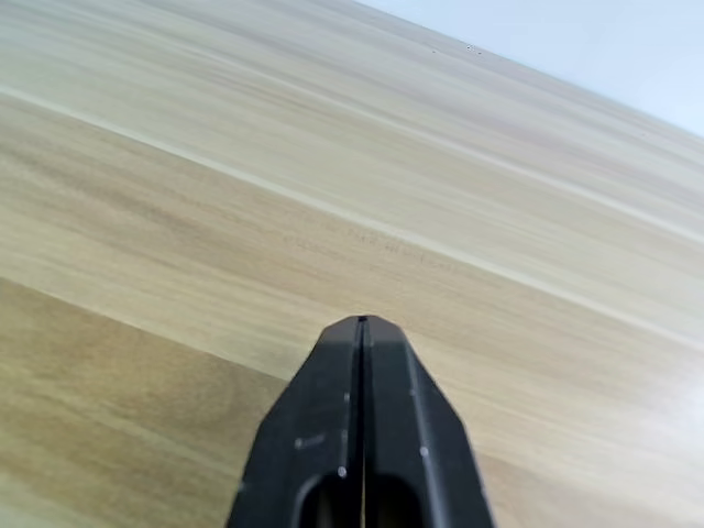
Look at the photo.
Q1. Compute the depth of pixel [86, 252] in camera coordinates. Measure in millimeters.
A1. I'd say 125 mm.

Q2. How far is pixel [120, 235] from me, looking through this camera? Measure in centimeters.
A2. Approximately 13.2 cm.

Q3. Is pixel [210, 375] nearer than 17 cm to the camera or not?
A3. yes

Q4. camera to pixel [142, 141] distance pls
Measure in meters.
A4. Pixel [142, 141] sits about 0.168 m away.

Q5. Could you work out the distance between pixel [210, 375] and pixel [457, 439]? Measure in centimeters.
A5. About 8.2 cm, straight-line.

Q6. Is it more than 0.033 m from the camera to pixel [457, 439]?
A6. yes

